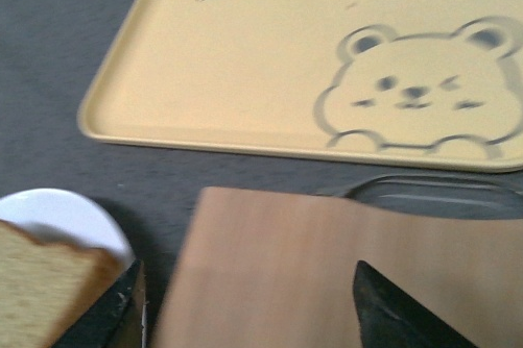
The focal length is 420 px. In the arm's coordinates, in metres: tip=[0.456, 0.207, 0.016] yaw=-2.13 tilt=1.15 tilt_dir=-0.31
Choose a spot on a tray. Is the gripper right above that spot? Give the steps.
Tray: pixel (351, 43)
Going straight down, the gripper lands at: (329, 341)
Gap right in the picture ≈ 0.035 m
Gap up in the picture ≈ 0.180 m
Picture right, in the arm's axes = (cos(yaw), sin(yaw)) = (cos(-2.13), sin(-2.13)) = (-0.531, -0.848)
Picture up, in the arm's axes = (-sin(yaw), cos(yaw)) = (0.848, -0.531)
Move = gap right × picture right + gap up × picture up = 0.035 × (-0.531, -0.848) + 0.180 × (0.848, -0.531) = (0.134, -0.125) m
Goal = tip + move = (0.456, 0.207) + (0.134, -0.125) = (0.590, 0.082) m
Distance to move = √(0.134² + (-0.125)²) = 0.183 m
Lined up (within 0.02 m)? 0.183 ≥ 0.02, so no
